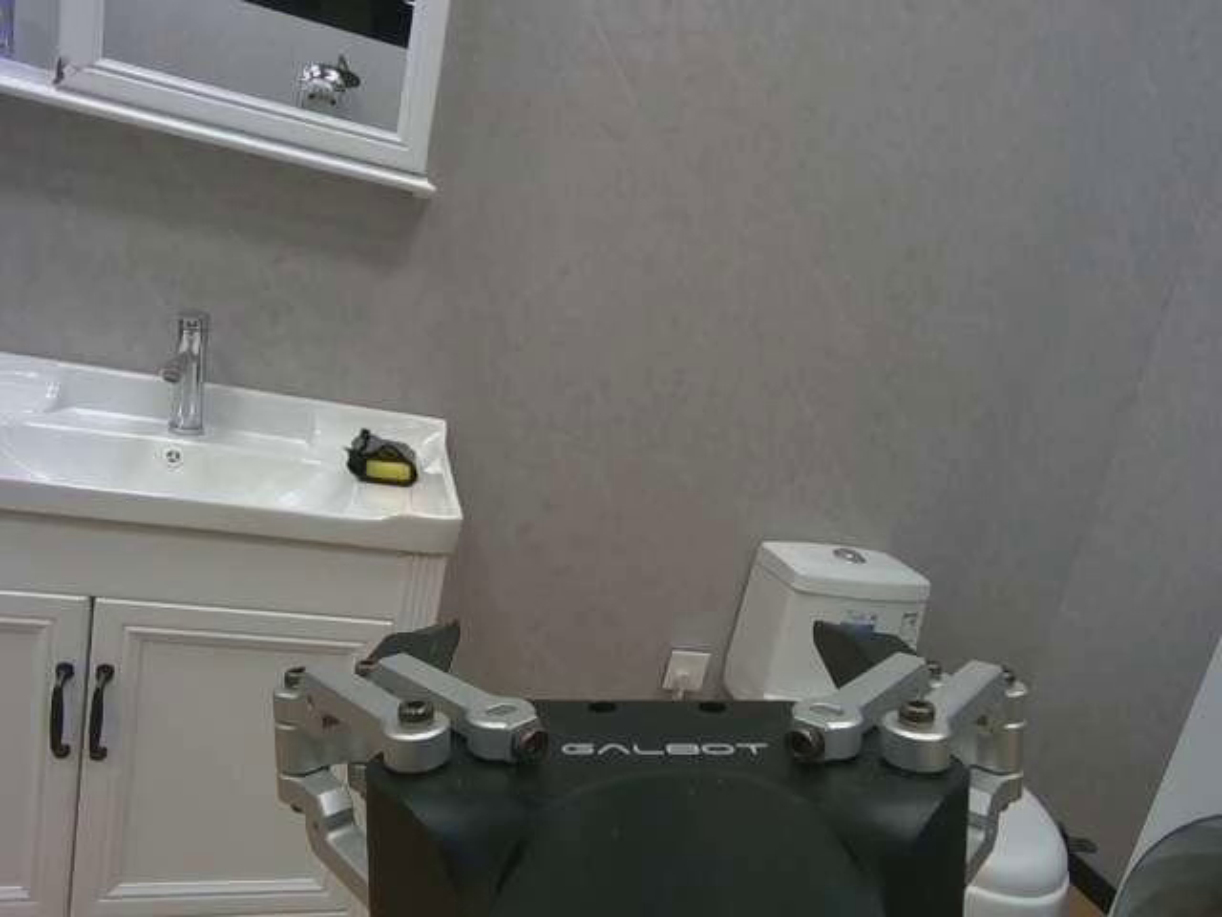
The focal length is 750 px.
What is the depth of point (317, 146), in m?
1.073
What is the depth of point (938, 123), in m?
1.419
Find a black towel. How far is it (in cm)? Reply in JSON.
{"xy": [384, 461], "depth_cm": 111.2}
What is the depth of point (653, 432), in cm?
143.7
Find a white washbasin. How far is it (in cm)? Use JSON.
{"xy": [289, 520], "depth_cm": 83.7}
